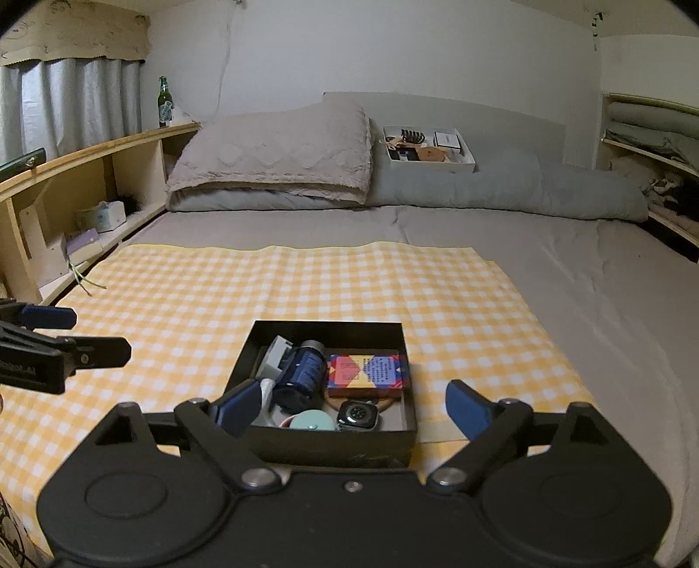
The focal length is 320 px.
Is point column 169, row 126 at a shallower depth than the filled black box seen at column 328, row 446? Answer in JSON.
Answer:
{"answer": false}
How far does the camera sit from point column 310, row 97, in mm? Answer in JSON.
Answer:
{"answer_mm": 1175}
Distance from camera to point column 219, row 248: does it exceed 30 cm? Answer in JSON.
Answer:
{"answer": true}
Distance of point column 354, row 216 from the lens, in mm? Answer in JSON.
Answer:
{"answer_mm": 1011}
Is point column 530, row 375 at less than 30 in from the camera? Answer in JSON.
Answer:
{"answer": true}
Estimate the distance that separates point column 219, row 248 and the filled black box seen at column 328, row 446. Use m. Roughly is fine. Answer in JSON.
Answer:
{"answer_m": 0.66}
